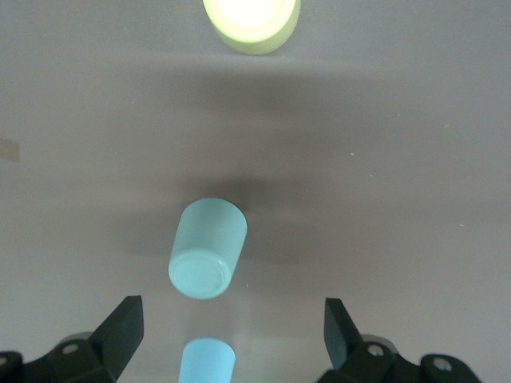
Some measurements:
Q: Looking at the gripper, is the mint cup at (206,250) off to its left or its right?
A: left
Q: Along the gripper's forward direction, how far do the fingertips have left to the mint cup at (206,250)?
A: 10.3 cm
